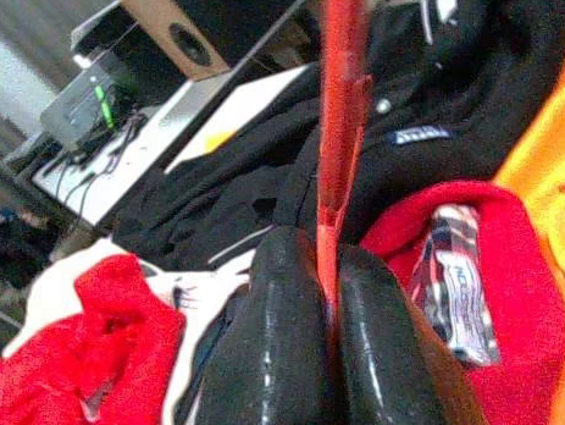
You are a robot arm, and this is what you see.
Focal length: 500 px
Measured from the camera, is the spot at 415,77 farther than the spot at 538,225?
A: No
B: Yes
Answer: B: Yes
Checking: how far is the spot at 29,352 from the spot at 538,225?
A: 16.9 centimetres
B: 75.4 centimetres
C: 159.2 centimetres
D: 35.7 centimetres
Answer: D: 35.7 centimetres
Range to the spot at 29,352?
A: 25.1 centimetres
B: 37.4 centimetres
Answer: B: 37.4 centimetres
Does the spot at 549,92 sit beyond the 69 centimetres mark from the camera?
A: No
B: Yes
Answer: A: No
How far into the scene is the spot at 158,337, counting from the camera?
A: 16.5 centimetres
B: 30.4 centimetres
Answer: B: 30.4 centimetres
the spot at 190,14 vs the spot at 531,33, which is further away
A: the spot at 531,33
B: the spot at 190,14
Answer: B: the spot at 190,14
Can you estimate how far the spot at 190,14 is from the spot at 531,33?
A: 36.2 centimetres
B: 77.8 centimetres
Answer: B: 77.8 centimetres
